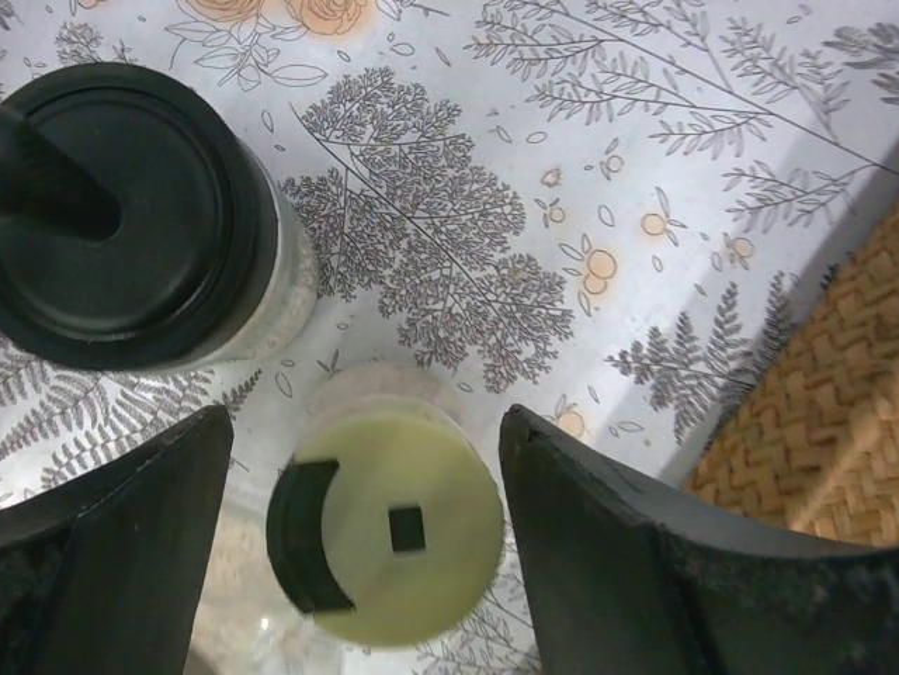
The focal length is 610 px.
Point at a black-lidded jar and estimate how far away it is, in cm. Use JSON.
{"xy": [134, 246], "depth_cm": 11.5}
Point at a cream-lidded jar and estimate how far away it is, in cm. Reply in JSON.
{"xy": [386, 509], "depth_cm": 11.7}
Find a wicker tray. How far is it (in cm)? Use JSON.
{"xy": [829, 460], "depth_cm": 16.2}
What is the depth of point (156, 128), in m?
0.116
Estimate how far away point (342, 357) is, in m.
0.225
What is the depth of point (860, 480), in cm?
15.9
